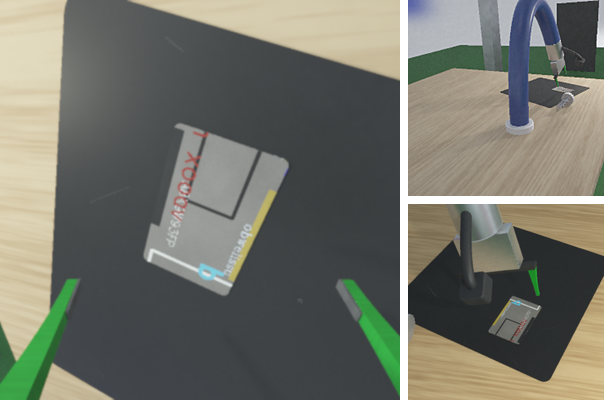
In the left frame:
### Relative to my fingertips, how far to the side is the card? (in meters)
right by 0.005

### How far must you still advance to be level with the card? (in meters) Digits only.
0.048

